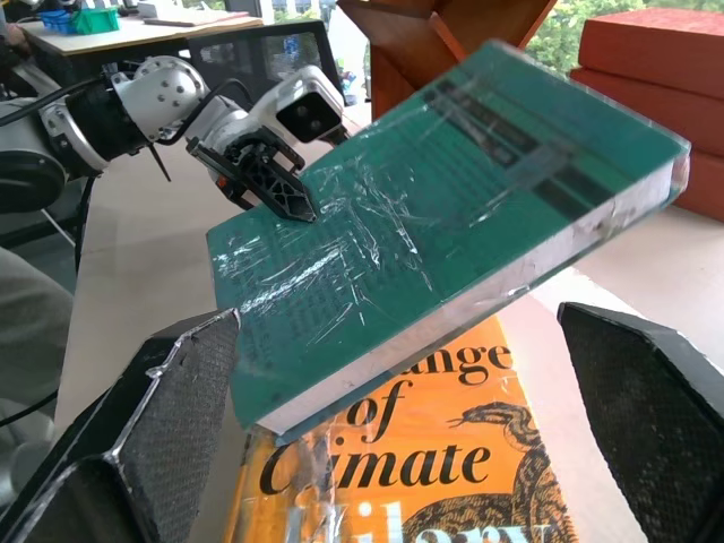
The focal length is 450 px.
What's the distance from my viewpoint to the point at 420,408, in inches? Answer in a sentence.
The point at 420,408 sits 9.5 in from the camera.
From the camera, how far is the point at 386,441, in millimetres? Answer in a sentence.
From where the picture was taken, the point at 386,441 is about 228 mm away.
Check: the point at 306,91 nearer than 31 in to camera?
Yes
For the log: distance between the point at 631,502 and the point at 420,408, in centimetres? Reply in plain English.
Straight-line distance, the point at 631,502 to the point at 420,408: 17.2 cm.
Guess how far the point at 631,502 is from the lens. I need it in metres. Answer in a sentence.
The camera is separated from the point at 631,502 by 0.074 m.
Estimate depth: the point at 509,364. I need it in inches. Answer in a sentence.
The point at 509,364 lies at roughly 10.1 in from the camera.
